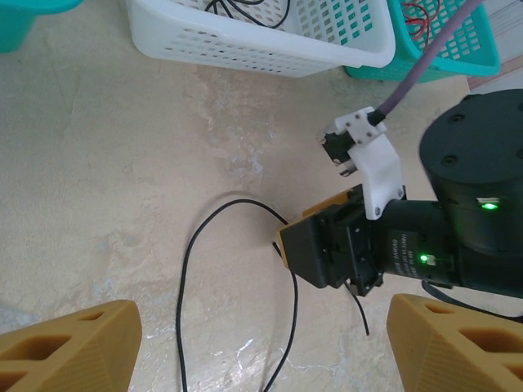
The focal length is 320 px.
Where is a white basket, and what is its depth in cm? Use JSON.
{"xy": [325, 34], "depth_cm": 35.6}
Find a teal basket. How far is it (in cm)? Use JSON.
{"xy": [469, 53], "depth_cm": 49.1}
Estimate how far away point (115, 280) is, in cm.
23.5
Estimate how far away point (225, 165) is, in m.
0.30
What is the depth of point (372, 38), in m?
0.32
